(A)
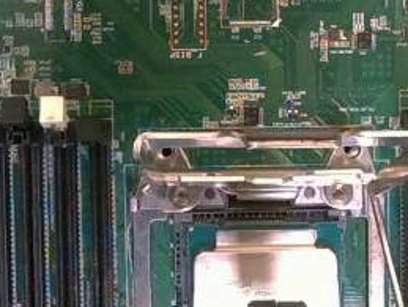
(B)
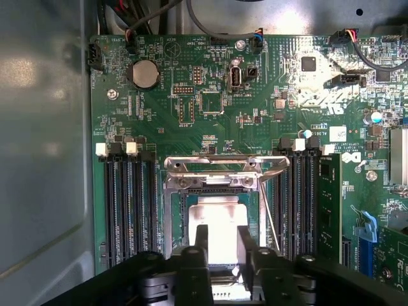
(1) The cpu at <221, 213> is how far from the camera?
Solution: 17.9 cm
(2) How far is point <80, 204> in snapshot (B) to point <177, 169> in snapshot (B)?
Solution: 7.1 cm
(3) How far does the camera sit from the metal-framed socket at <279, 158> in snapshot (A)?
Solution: 18.8 cm
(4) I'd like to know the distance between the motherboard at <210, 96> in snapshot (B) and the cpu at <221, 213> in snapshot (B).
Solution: 8.7 cm
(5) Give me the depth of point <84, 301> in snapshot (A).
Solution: 19.0 cm
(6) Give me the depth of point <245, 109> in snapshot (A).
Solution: 18.7 cm
